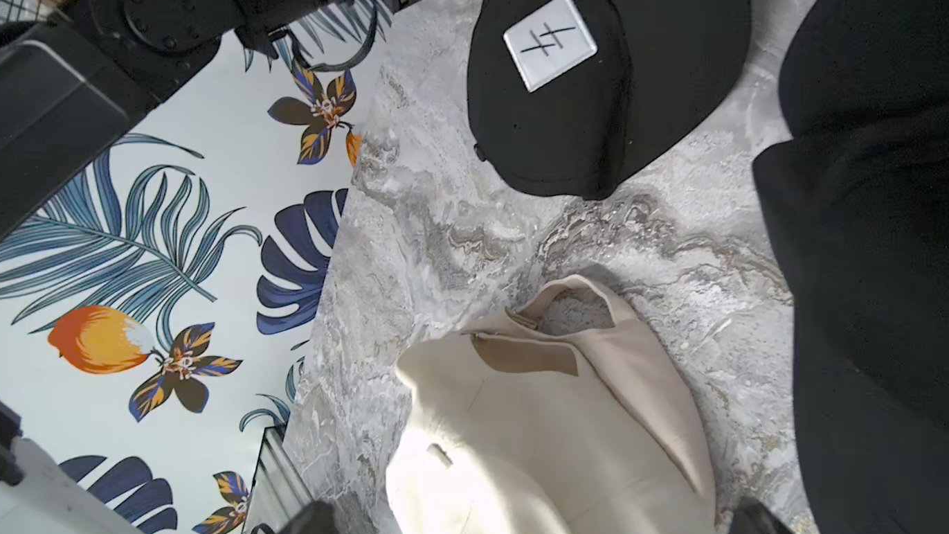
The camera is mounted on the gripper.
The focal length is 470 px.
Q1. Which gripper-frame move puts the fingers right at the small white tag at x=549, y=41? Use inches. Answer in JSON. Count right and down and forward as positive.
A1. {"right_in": 0, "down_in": -3, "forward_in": 11}

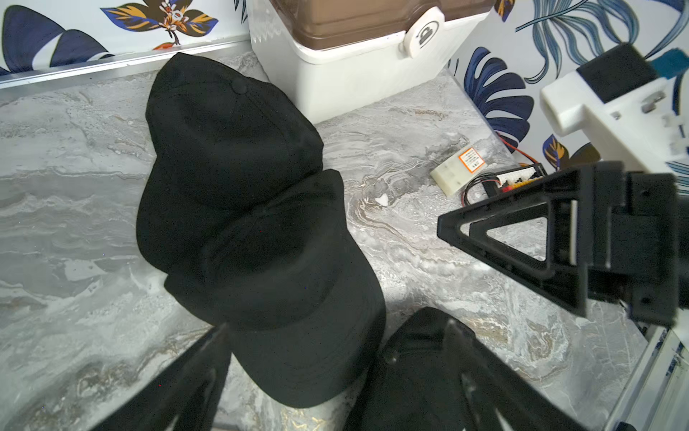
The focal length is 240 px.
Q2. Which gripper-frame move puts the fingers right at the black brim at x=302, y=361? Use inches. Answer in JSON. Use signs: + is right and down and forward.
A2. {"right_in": -2, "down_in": 7, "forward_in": 4}

